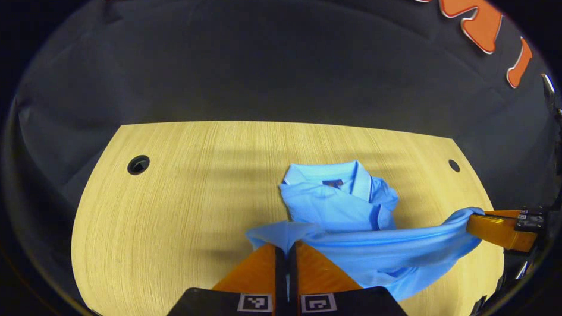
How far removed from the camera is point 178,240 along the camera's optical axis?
0.776 feet

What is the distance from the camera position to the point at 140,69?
0.828 feet

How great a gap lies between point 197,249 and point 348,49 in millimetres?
432

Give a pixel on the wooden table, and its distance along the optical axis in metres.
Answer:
[173,212], 0.271 metres

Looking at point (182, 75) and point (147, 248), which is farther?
point (182, 75)

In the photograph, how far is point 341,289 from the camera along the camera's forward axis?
72mm

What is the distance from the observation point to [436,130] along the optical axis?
46.4cm

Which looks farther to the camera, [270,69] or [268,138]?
[268,138]

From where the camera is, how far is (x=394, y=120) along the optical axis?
43.1 centimetres

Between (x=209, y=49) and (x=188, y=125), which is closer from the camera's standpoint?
(x=209, y=49)

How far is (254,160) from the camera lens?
368 millimetres

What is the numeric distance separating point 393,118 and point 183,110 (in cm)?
51.6

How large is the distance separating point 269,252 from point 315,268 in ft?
0.12

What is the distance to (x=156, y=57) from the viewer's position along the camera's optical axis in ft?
0.78

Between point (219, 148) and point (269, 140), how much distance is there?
0.11 m

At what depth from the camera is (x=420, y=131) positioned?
1.543ft

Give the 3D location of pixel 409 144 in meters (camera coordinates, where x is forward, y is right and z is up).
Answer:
(0.437, 0.352, 0.047)

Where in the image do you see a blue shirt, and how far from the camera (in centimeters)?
(342,207), 28.5 centimeters

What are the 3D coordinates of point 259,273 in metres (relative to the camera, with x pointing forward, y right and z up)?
(0.091, -0.013, -0.076)
